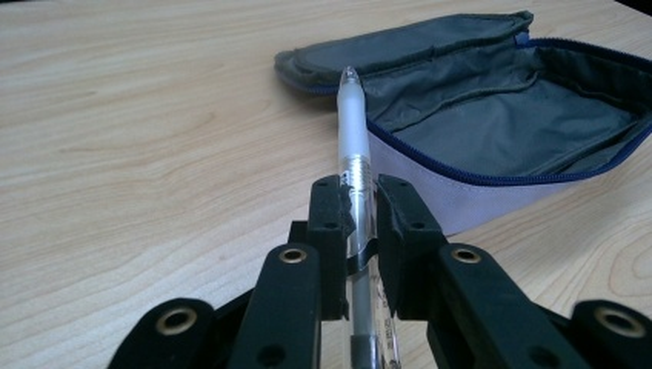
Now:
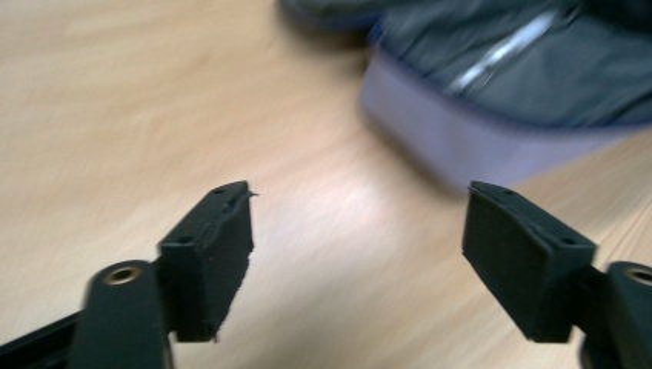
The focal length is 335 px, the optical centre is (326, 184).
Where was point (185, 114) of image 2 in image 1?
[192, 164]
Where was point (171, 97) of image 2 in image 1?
[181, 149]
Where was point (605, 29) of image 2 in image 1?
[560, 92]
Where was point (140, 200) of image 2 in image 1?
[150, 238]
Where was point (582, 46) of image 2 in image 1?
[540, 106]
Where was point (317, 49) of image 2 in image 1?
[309, 108]
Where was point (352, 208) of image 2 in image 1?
hidden
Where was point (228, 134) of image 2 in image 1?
[228, 181]
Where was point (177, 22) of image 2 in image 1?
[189, 84]
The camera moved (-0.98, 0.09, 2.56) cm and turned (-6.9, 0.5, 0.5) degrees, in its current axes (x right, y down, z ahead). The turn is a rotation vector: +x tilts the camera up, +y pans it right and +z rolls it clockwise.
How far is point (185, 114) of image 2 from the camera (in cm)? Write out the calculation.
Match in image 1: (192, 164)
Lens distortion: small
Corrected for the turn = (192, 164) rotated by (6.9, -0.5, -0.5) degrees = (186, 124)
Shift in y = 124 − 114 = 10 px
Pixels from centre = 124 − 184 = -60 px
Depth = (focal length × move down − pixels from centre × move ahead) ÷ shift = (335 × 0.09 − (-60) × 2.56) ÷ 10 = (30.15 − (-153.6)) ÷ 10 = 183.75 ÷ 10 = 18.4 cm
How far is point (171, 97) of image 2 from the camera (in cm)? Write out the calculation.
Match in image 1: (181, 149)
Lens distortion: small
Corrected for the turn = (181, 149) rotated by (6.9, -0.5, -0.5) degrees = (174, 109)
Shift in y = 109 − 97 = 12 px
Pixels from centre = 109 − 184 = -75 px
Depth = (focal length × move down − pixels from centre × move ahead) ÷ shift = (335 × 0.09 − (-75) × 2.56) ÷ 12 = (30.15 − (-192)) ÷ 12 = 222.15 ÷ 12 = 18.5 cm
